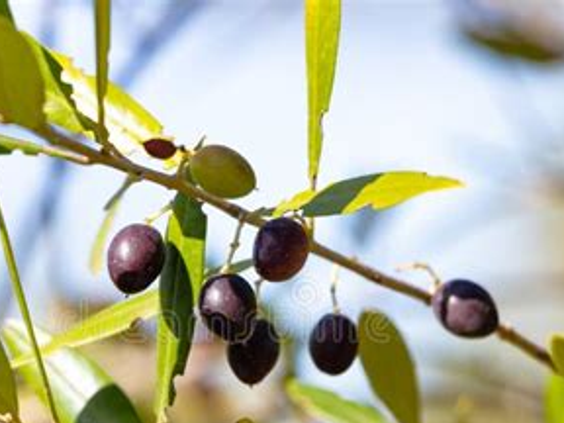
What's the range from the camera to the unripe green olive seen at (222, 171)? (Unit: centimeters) 45.4 cm
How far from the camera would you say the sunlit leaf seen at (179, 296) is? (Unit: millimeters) 486 mm
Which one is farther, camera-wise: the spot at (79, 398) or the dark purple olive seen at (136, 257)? the spot at (79, 398)
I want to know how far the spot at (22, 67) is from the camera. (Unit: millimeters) 432 mm
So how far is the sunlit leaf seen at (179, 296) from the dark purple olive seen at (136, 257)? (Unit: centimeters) 2.9 cm
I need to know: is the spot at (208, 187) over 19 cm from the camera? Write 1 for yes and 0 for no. 1
